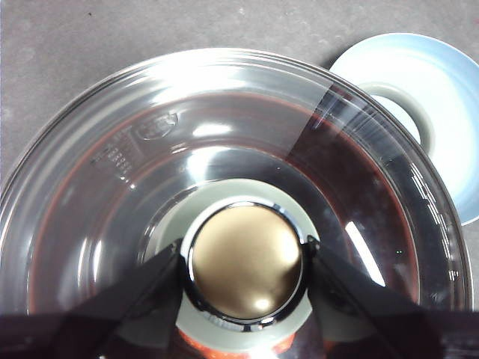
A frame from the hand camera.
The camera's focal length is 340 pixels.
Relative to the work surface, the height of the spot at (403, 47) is 1.9 centimeters.
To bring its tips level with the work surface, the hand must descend 17.6 centimeters.
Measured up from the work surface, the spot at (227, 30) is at 0.0 centimeters.
